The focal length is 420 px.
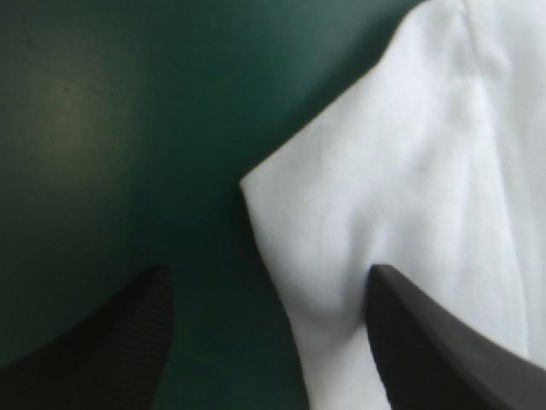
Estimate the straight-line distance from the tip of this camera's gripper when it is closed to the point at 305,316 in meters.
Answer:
0.020

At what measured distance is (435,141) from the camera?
0.418ft

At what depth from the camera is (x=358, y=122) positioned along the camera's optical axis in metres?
0.124

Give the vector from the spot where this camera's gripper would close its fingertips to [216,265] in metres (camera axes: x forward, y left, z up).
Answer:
(0.018, 0.019, 0.005)

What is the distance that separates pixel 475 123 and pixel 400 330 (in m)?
0.068

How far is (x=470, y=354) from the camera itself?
0.075 m

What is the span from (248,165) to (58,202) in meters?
0.058

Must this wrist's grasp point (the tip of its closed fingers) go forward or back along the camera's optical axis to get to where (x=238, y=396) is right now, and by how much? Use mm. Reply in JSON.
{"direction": "forward", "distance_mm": 34}

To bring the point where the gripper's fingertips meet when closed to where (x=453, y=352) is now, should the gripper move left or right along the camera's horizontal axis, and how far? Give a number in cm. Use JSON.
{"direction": "right", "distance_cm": 3.1}

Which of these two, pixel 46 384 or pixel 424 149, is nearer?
pixel 46 384

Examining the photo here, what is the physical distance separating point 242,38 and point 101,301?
9.5cm

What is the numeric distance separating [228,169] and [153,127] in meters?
0.025

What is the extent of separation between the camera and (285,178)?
0.412 feet

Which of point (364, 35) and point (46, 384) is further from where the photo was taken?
point (364, 35)

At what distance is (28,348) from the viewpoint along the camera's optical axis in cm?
14.5

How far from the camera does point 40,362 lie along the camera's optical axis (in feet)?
0.233

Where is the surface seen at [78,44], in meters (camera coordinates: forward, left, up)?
(0.116, 0.052, 0.038)

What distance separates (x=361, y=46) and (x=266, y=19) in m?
0.027

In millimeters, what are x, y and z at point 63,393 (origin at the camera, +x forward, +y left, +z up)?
(62, 30, -30)

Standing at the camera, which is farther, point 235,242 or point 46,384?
point 235,242

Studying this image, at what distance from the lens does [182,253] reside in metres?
0.136

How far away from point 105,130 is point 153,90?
0.062 ft

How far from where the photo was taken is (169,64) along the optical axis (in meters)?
0.118

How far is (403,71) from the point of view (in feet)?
0.401

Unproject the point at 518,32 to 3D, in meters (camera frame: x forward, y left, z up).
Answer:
(0.120, -0.070, 0.043)
